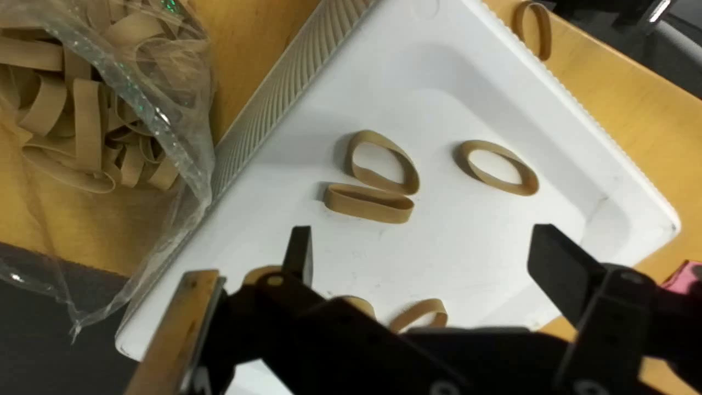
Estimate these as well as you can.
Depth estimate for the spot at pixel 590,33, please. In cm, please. 36.6 cm
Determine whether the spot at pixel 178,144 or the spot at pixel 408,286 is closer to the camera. The spot at pixel 178,144
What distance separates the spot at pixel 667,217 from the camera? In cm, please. 27.8 cm
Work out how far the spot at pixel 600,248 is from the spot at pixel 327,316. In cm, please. 27.7 cm
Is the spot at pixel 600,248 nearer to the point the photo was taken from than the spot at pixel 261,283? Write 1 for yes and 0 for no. 0
